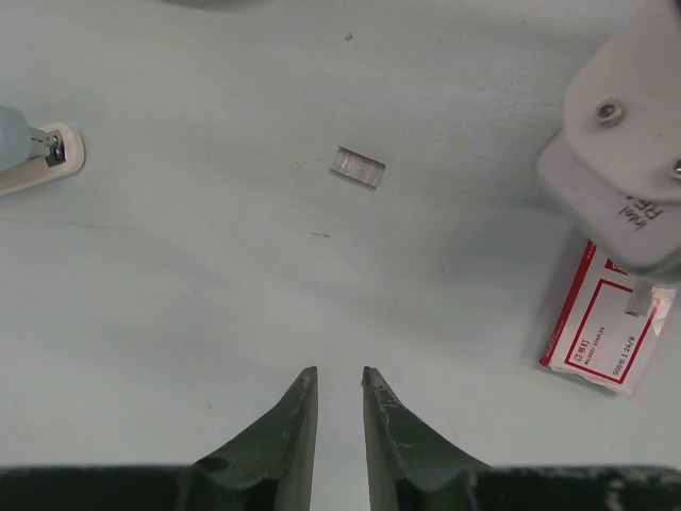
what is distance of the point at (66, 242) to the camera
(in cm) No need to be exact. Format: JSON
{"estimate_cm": 26}
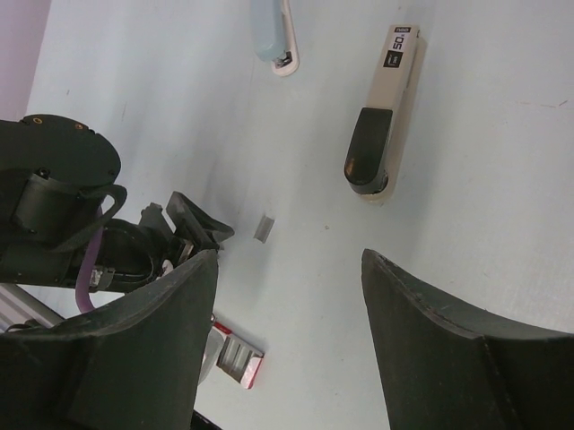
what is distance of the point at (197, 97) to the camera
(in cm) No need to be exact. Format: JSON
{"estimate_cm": 43}
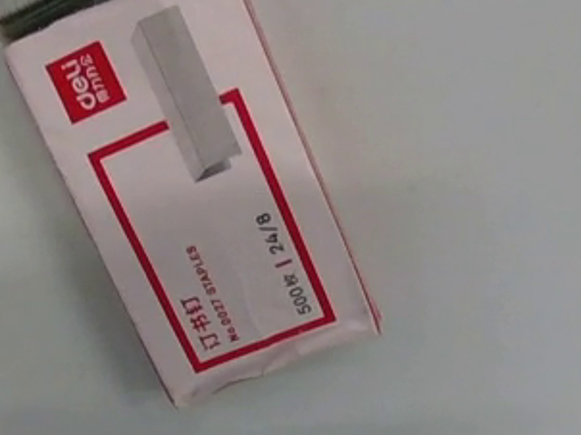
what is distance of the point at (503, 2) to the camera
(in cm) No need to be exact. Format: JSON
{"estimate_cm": 13}
